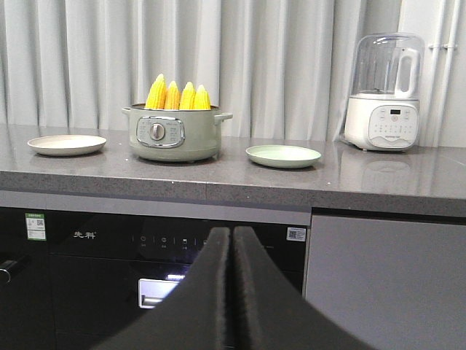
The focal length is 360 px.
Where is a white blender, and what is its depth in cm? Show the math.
Pixel: (382, 112)
Opposite edges: (380, 150), (387, 34)
Apparent span = sqrt((387 - 380)^2 + (150 - 34)^2) = 116 px
Physical span: about 35.8 cm
Distance = focal length * physical span / apparent span = 360 * 35.8 / 116 = 111.1 cm
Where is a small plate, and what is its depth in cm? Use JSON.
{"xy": [287, 153], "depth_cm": 102.3}
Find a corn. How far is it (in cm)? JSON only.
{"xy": [186, 102], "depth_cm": 102.2}
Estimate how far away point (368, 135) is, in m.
1.135
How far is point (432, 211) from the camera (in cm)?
73.4
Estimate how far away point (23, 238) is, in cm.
84.6
